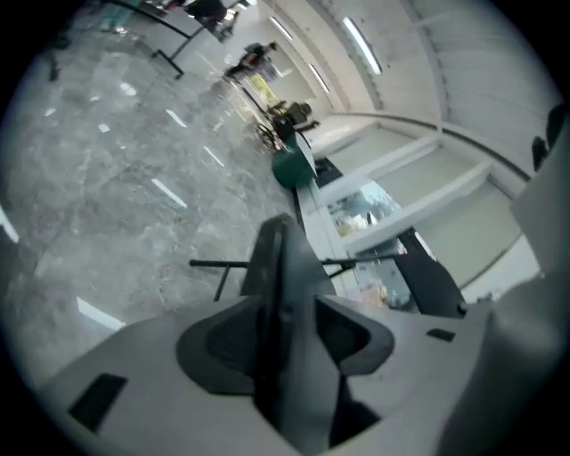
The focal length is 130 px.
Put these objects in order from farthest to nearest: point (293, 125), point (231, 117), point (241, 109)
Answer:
point (293, 125), point (241, 109), point (231, 117)

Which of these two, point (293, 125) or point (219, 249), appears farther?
point (293, 125)

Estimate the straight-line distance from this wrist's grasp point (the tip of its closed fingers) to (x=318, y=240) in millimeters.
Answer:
1352

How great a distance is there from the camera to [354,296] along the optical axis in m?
0.899

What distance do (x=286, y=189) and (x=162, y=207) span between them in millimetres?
1873

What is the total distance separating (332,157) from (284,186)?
1.614m

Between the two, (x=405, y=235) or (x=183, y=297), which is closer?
(x=183, y=297)

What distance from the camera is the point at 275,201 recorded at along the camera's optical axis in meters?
1.490

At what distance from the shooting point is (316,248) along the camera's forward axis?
1365mm

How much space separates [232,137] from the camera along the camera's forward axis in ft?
4.165

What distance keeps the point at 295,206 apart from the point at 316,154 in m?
1.852

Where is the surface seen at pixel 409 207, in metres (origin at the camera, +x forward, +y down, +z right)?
(0.983, -0.189, 1.127)

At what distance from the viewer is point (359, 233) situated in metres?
1.171

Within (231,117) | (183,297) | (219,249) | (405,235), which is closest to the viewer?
(183,297)

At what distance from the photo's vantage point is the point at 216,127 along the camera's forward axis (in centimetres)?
105.3

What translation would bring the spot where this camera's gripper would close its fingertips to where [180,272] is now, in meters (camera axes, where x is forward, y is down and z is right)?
(0.288, 0.108, -0.392)

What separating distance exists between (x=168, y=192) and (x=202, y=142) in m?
0.586

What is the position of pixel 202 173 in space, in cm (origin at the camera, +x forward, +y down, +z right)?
(69.7, -33.2, -50.5)

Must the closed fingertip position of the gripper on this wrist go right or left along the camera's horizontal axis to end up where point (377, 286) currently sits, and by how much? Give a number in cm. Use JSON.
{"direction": "right", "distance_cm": 66.7}

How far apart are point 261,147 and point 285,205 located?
119.7 cm

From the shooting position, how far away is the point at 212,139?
0.913 metres

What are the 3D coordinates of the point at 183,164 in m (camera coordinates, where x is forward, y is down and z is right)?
(0.585, -0.350, -0.566)

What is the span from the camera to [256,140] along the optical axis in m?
2.028

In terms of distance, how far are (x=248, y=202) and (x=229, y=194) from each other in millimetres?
192

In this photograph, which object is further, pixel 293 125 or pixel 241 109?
pixel 293 125

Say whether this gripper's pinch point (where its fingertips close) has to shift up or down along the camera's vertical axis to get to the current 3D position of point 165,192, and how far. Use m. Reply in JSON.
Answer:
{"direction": "up", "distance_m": 0.208}

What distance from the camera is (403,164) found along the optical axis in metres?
1.454
